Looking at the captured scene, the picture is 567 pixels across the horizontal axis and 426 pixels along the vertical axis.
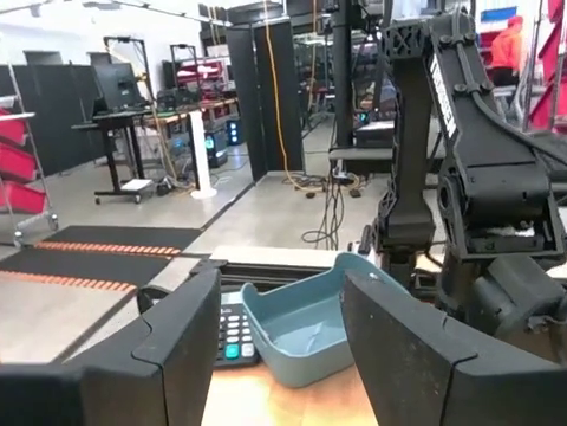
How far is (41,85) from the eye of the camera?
14.810 feet

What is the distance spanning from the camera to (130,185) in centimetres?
439.5

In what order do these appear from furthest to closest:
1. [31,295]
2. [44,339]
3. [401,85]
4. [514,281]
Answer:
[31,295] → [44,339] → [401,85] → [514,281]

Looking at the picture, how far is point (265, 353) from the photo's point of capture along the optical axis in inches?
18.58

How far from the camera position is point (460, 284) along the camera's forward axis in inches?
13.26

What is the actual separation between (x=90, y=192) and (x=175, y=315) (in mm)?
5217

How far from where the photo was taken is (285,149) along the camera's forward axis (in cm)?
418.8

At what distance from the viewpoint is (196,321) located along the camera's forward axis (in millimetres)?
73

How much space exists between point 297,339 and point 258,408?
12.9 cm

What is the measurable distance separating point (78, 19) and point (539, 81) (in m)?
5.206

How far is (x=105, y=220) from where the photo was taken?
12.101ft

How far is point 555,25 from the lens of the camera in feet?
6.593

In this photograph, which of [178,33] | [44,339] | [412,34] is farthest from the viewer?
[178,33]

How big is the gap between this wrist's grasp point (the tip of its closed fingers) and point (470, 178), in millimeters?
254

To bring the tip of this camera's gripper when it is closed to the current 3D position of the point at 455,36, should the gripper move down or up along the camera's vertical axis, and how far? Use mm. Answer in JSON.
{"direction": "up", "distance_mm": 195}

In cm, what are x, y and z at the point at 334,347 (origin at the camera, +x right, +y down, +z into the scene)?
(5.9, 15.6, 44.8)

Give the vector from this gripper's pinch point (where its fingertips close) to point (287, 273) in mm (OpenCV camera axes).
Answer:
(5, 93, 605)

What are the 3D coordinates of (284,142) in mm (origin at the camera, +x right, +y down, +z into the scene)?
(-3, -759, 4162)

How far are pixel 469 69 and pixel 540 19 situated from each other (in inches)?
96.39

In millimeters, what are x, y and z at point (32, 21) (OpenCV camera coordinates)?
(-3075, -2342, 4434)

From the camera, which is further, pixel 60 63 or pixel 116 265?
pixel 60 63

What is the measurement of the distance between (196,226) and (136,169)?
185.8 centimetres

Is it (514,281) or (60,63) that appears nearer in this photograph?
(514,281)

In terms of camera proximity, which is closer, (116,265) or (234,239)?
(116,265)

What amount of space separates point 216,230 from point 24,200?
178.1 centimetres

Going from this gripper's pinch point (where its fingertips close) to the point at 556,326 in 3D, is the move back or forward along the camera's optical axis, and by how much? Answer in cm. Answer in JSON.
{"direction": "forward", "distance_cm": 15.6}

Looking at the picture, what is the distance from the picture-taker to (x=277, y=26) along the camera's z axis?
3720mm
